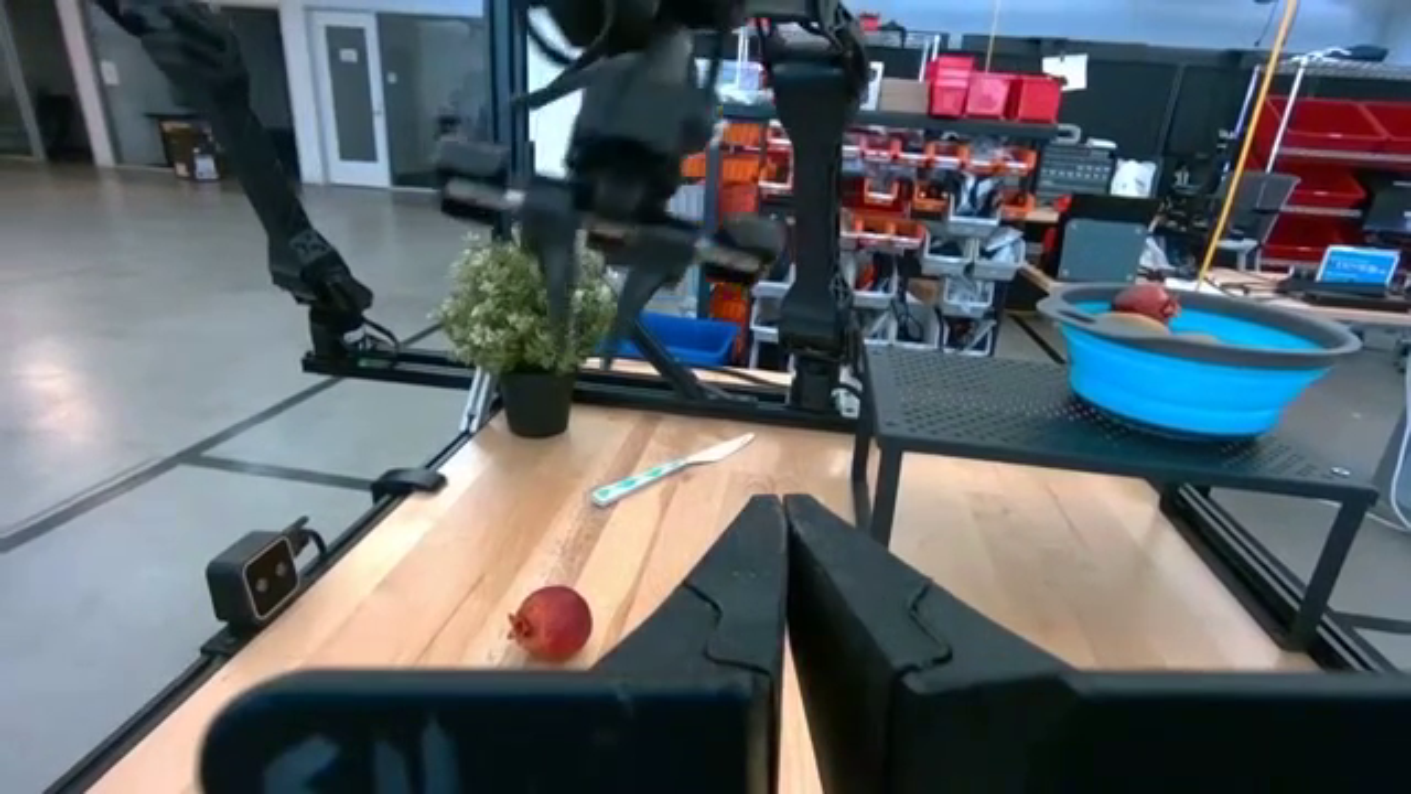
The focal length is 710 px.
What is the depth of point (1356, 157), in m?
3.694
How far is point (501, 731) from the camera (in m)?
0.035
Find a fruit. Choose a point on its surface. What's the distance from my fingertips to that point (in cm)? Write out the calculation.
Where the fingertips would meet: at (777, 521), depth: about 10.9 cm
Fruit: at (552, 620), depth: about 44.3 cm
Forward = object depth - fingertip depth = 44.3 - 10.9 = 33.4 cm
Right of the fingertips: about -10.8 cm
Down from the fingertips: about 11.9 cm
Straight-line distance = sqrt(forward^2 + right^2 + down^2) = sqrt(33.4^2 + (-10.8)^2 + 11.9^2) = 37.1 cm
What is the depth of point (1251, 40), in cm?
422.0
